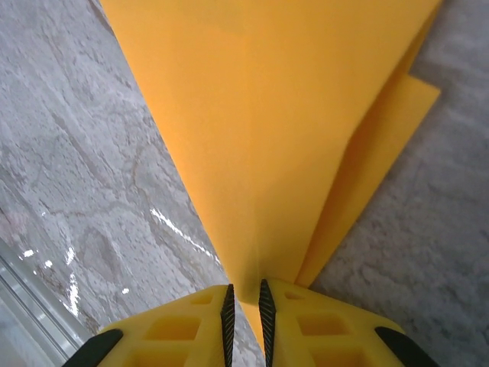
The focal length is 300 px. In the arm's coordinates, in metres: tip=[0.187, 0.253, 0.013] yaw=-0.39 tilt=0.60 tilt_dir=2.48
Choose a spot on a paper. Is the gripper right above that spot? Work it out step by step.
Paper: pixel (275, 130)
Going straight down, the gripper lands at: (254, 291)
Gap right in the picture ≈ 0.008 m
Gap up in the picture ≈ 0.052 m
Picture right, in the arm's axes = (cos(yaw), sin(yaw)) = (cos(-0.39), sin(-0.39)) = (0.925, -0.380)
Picture up, in the arm's axes = (-sin(yaw), cos(yaw)) = (0.380, 0.925)
Move = gap right × picture right + gap up × picture up = 0.008 × (0.925, -0.380) + 0.052 × (0.380, 0.925) = (0.027, 0.045) m
Target = tip + move = (0.187, 0.253) + (0.027, 0.045) = (0.214, 0.298) m
Distance to move = √(0.027² + 0.045²) = 0.052 m
Lined up (within 0.02 m)? 0.052 ≥ 0.02, so no
